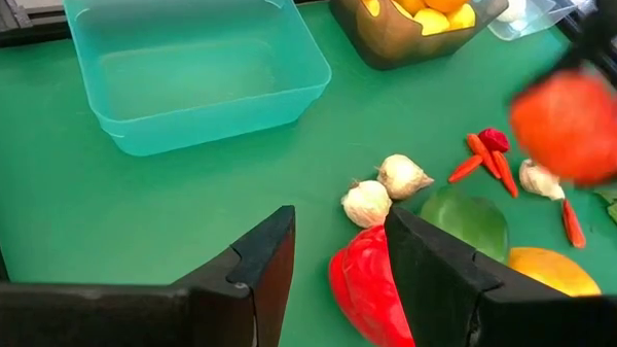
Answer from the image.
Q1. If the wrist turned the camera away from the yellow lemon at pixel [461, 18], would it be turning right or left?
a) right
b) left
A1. b

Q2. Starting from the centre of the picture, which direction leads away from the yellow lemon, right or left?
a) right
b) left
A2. b

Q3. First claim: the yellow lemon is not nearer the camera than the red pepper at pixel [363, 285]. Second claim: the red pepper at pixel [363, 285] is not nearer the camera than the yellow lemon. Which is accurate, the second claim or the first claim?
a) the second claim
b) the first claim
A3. b

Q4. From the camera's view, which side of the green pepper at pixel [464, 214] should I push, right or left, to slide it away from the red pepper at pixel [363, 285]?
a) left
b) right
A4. a

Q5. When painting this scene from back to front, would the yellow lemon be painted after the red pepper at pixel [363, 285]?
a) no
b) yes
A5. a

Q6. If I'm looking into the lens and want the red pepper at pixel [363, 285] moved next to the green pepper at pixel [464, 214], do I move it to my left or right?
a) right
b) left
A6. b

